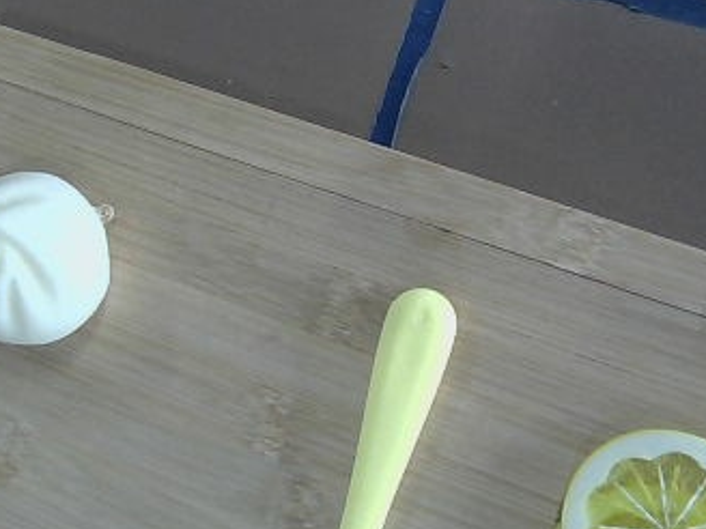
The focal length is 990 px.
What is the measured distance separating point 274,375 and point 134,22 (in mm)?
143

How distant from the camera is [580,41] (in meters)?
0.32

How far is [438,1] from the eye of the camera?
13.12 inches

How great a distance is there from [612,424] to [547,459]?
0.02 metres

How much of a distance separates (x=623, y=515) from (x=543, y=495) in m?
0.02

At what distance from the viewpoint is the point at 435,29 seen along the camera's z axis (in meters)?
0.33

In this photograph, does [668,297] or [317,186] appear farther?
[317,186]

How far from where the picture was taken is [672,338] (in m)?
0.29

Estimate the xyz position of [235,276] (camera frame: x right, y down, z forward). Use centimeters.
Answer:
(-3.9, 0.4, 33.3)

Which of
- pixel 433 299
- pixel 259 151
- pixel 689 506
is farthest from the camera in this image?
pixel 259 151

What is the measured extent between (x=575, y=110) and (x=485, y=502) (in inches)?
4.99

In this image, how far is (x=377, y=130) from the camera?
338 mm

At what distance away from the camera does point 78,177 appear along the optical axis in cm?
35.2

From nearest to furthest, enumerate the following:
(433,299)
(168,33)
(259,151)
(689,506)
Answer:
(689,506) → (433,299) → (259,151) → (168,33)

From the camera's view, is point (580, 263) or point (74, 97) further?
point (74, 97)

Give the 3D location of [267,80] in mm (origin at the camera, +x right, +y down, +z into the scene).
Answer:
(-30, -65, 350)

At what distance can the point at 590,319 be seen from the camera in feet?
0.98

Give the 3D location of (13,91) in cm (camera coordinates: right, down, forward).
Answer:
(-12.3, -6.3, 36.2)

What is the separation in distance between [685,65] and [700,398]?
10.3cm

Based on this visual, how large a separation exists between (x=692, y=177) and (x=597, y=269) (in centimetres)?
4.3

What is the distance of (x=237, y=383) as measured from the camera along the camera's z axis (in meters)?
0.33

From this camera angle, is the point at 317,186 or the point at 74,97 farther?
the point at 74,97

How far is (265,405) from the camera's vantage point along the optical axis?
0.33 m
